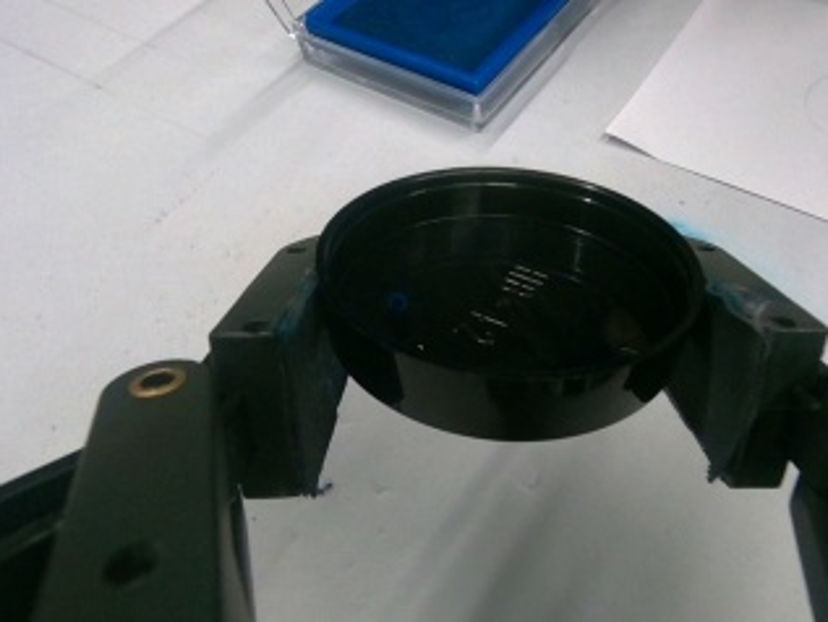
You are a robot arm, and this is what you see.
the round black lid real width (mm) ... 59
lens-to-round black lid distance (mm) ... 105
